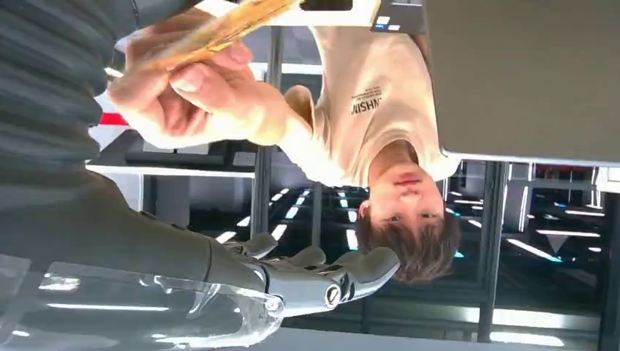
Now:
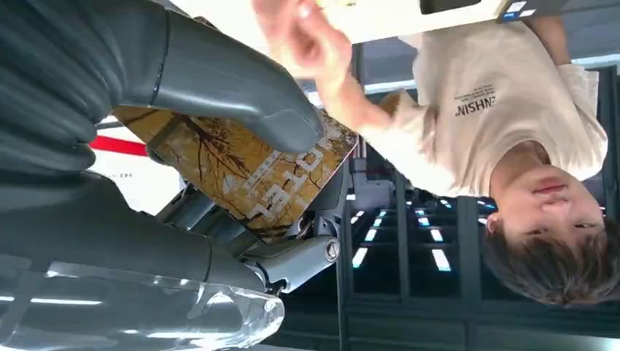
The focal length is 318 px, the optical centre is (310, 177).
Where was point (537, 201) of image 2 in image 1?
[397, 192]
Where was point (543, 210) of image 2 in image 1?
[399, 201]
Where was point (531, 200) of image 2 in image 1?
[392, 191]
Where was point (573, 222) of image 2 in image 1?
[420, 212]
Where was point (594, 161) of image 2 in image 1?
[447, 163]
